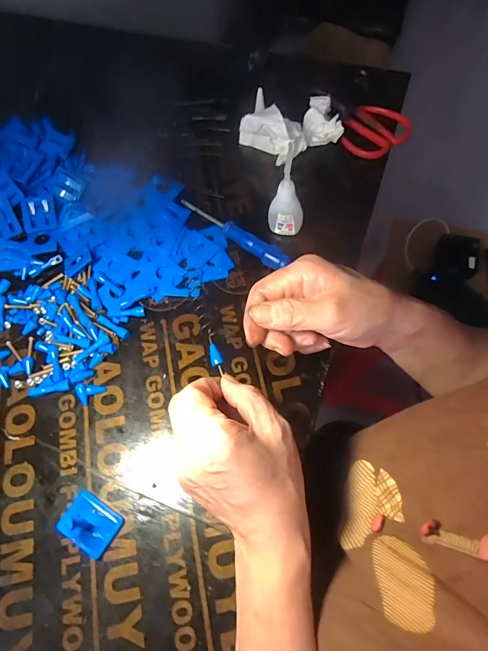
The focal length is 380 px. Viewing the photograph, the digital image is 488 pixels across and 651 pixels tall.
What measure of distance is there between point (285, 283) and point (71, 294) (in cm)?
23.8

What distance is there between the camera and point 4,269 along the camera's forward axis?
423 mm

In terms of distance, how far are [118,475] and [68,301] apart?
0.185m

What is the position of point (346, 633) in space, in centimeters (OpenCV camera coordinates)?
(5.5, 16.4, 19.4)

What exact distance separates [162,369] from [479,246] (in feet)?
2.272

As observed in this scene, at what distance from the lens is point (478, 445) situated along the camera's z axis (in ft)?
0.695

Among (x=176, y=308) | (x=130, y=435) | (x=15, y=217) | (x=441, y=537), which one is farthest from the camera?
(x=15, y=217)

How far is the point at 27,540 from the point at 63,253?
0.284 meters

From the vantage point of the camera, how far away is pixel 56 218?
44.5cm

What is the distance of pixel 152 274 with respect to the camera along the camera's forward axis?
0.407 metres

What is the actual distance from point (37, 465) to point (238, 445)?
0.217 metres

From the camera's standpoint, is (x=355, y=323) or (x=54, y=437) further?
(x=54, y=437)

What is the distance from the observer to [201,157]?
1.567 feet

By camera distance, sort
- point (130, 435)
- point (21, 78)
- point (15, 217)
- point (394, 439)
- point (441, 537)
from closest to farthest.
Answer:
1. point (441, 537)
2. point (394, 439)
3. point (130, 435)
4. point (15, 217)
5. point (21, 78)

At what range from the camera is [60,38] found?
618mm

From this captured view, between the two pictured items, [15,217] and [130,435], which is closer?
[130,435]

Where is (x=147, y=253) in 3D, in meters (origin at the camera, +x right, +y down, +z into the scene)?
(-0.104, -0.077, 0.419)

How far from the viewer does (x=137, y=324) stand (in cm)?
38.6

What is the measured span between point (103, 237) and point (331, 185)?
270 millimetres

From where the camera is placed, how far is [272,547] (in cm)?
22.2

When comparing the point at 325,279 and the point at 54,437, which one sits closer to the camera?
the point at 325,279

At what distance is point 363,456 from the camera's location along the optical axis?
0.904 ft

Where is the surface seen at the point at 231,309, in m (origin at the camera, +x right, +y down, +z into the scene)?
(-0.013, -0.016, 0.387)
